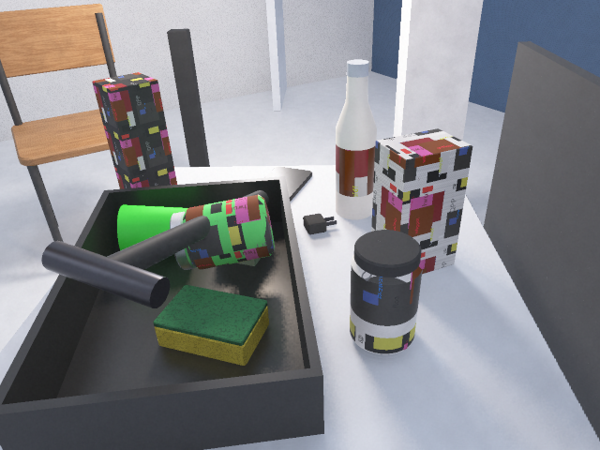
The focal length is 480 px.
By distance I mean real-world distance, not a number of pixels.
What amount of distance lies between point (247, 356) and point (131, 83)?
434 mm

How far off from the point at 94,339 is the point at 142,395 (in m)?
0.188

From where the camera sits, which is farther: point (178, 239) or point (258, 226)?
point (258, 226)

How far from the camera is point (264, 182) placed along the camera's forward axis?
0.702 metres

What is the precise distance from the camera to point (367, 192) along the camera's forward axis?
28.41 inches

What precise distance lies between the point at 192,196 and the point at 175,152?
7.163 feet

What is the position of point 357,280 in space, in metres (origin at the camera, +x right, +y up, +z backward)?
(0.056, -0.054, -0.466)

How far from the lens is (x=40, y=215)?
2.193 meters

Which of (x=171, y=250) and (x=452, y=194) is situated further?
(x=452, y=194)

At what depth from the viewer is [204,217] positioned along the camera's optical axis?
1.779 ft

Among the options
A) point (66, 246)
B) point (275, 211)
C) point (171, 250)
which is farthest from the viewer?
point (275, 211)

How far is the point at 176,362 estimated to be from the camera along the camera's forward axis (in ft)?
1.646

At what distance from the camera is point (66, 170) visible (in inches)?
102.94

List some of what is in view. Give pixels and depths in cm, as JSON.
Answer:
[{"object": "sponge", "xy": [213, 323], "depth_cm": 49.9}, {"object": "box", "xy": [422, 191], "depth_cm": 54.8}, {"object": "plug", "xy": [317, 223], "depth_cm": 70.2}, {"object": "jar", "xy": [228, 233], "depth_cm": 53.8}]

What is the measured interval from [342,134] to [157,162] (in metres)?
0.296

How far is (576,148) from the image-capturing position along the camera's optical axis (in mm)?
616

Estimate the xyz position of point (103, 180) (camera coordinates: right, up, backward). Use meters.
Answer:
(-1.009, 0.229, -2.485)

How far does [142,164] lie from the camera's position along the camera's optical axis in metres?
0.742
